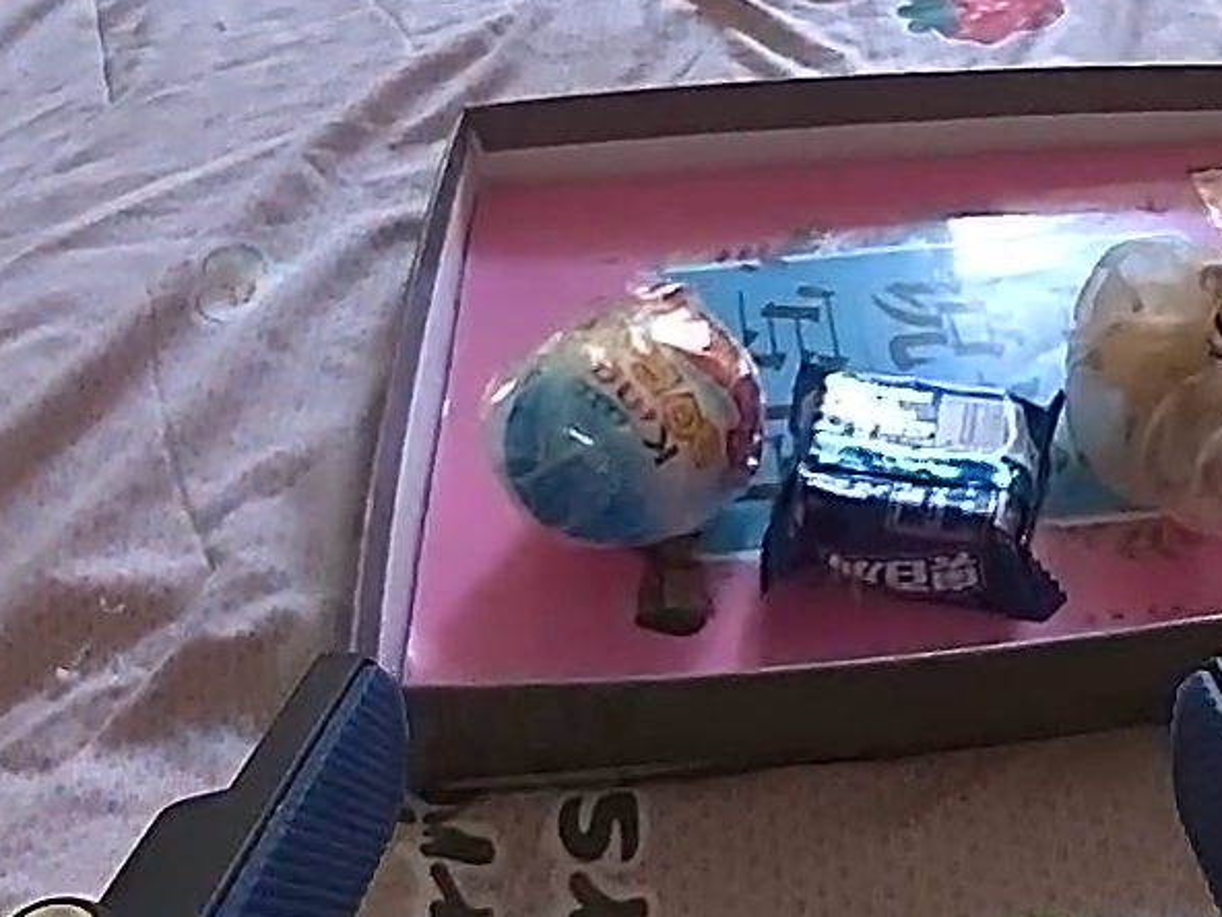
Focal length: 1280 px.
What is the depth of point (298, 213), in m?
0.40
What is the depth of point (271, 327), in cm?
35.9
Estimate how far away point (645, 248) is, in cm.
39.1
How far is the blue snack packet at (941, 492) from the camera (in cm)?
28.2
